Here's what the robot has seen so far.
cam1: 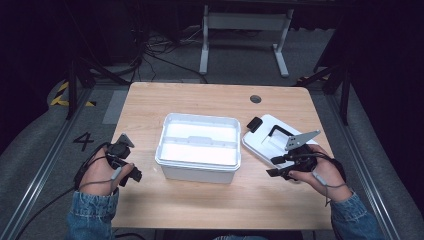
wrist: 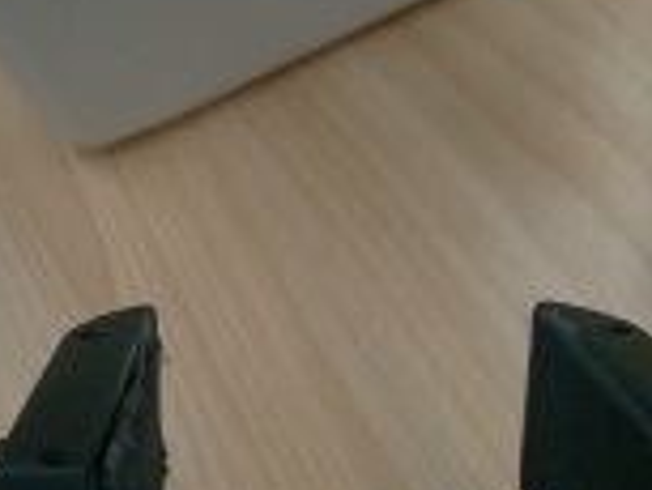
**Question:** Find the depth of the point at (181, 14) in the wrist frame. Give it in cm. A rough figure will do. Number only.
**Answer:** 19

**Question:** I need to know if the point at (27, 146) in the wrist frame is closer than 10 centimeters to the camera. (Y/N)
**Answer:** N

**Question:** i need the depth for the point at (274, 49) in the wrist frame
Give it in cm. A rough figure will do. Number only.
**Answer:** 22

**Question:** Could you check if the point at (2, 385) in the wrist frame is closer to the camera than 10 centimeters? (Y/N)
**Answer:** N

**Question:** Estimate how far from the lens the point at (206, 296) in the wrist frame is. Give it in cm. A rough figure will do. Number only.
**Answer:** 21

